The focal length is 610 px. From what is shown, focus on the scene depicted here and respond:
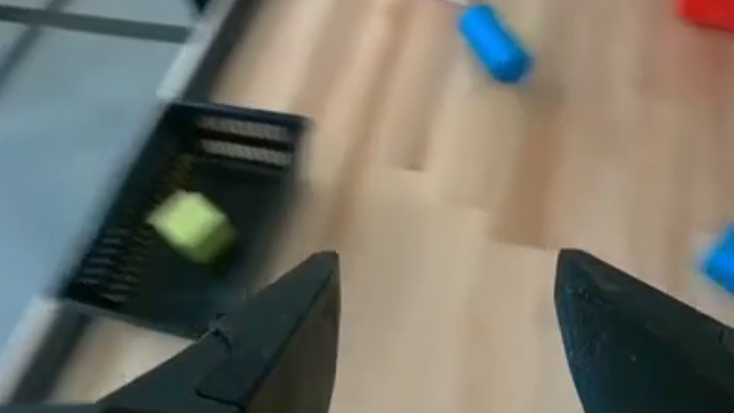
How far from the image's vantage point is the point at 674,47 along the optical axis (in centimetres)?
45.3

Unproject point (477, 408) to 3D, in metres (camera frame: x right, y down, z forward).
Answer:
(0.062, 0.112, 0.342)

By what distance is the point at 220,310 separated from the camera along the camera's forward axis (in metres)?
0.396

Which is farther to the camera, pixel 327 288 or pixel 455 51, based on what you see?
pixel 455 51

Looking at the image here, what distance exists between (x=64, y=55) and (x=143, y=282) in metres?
1.806

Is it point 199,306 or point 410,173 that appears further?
point 410,173

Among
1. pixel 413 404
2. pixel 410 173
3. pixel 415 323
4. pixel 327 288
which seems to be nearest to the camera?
pixel 327 288

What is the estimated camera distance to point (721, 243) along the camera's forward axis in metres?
0.337

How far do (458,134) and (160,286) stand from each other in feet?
0.758

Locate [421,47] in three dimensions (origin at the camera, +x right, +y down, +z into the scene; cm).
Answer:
(4.5, -13.0, 49.2)

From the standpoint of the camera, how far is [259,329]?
7.6 cm

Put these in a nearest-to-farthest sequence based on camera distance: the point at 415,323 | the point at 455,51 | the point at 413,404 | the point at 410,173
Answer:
the point at 413,404 → the point at 415,323 → the point at 410,173 → the point at 455,51

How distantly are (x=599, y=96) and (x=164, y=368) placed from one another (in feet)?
1.415

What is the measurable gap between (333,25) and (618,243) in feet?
0.976

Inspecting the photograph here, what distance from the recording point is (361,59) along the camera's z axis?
495 millimetres

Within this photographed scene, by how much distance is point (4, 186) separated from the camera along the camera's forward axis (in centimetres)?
169.1

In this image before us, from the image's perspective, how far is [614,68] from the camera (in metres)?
0.451

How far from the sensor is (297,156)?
1.302ft

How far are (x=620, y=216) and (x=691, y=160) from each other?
69 mm

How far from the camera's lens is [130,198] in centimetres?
41.0

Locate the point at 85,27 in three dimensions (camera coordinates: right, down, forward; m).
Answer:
(-0.916, -0.587, 2.001)

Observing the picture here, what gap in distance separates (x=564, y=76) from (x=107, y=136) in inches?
61.11

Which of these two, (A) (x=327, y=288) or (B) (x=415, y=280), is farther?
(B) (x=415, y=280)
